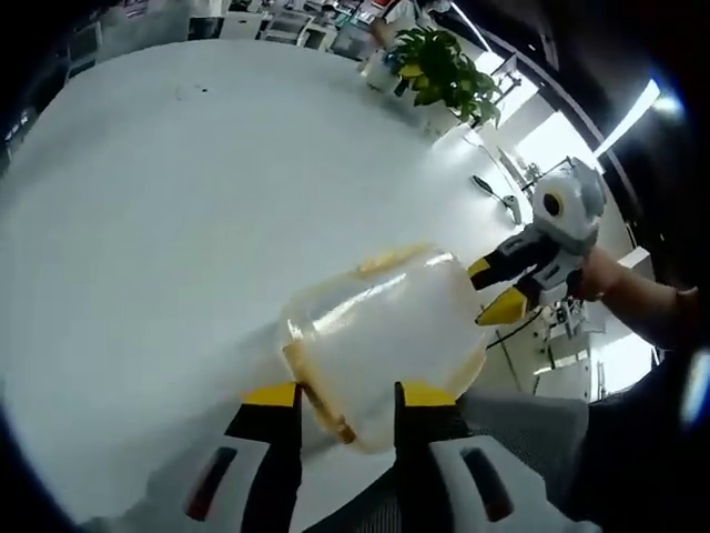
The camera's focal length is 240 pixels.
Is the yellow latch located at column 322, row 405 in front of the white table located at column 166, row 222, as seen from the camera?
Yes.

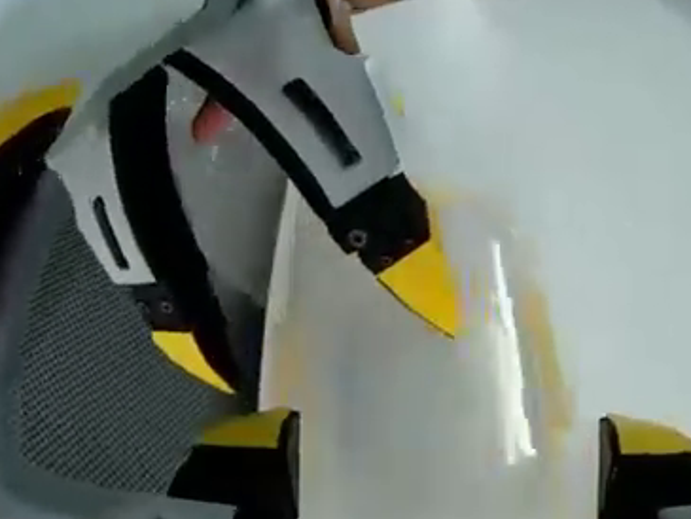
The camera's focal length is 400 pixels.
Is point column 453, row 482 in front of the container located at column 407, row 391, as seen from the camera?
Yes.

